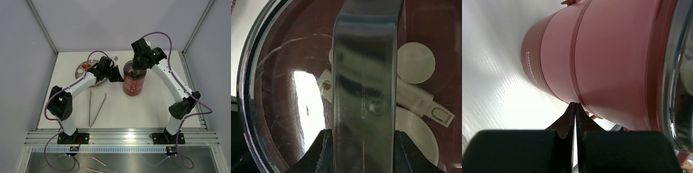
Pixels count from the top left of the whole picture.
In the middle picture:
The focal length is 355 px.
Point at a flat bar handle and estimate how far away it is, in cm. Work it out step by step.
Position in the image: (366, 53)
Edges: (332, 99), (396, 101)
Size in pixels = √((396 − 332)² + (101 − 99)²) = 64 px
Physical size ≈ 2.3 cm
Distance from the camera = focal length × physical size / size in pixels = 355 × 2.3 / 64 = 12.8 cm
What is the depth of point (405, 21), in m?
0.162
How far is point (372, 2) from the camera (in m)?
0.138
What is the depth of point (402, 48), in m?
0.166
